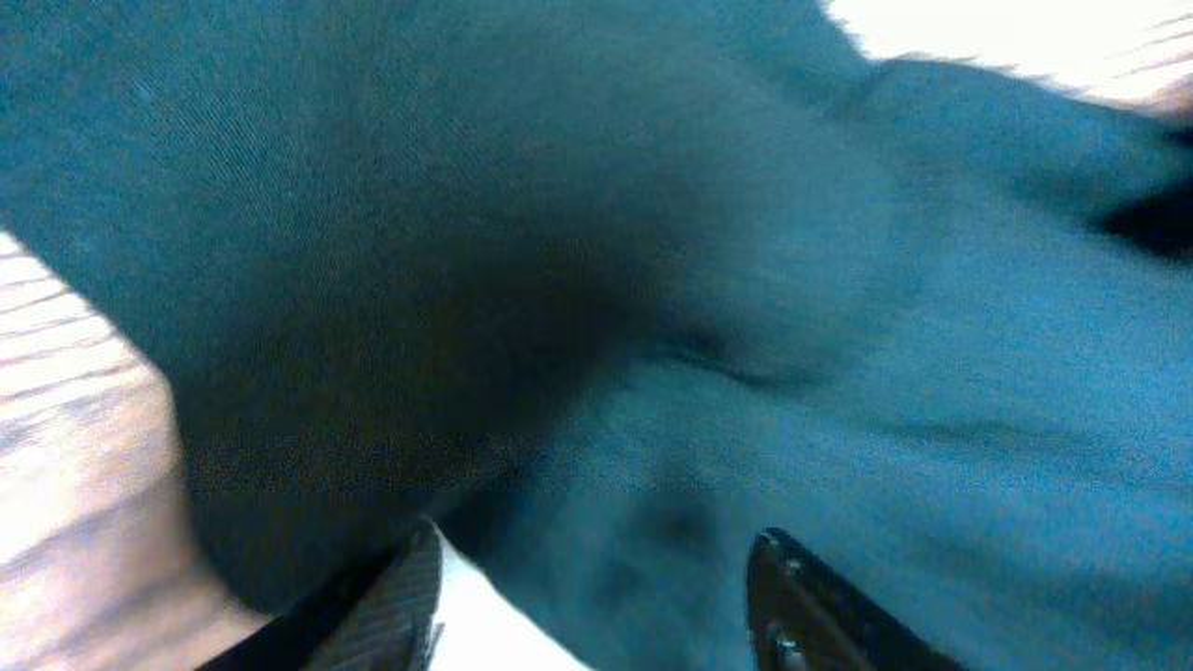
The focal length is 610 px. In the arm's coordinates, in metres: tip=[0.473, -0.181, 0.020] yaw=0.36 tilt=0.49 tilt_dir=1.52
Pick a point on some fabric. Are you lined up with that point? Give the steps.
Fabric: pixel (647, 252)
Going straight down, the gripper lands at: (565, 503)
Offset right in the picture: about 0.017 m
Offset up in the picture: about 0.050 m
Picture right, in the arm's axes = (cos(yaw), sin(yaw)) = (cos(0.36), sin(0.36)) = (0.936, 0.352)
Picture up, in the arm's axes = (-sin(yaw), cos(yaw)) = (-0.352, 0.936)
Move = offset right * picture right + offset up * picture up = 0.017 * (0.936, 0.352) + 0.050 * (-0.352, 0.936) = (-0.002, 0.053) m
New position = tip + move = (0.473, -0.181) + (-0.002, 0.053) = (0.471, -0.128) m
Length of the move = sqrt((-0.002)^2 + 0.053^2) = 0.053 m
Lined up (within 0.02 m)? 0.053 >= 0.02, so no
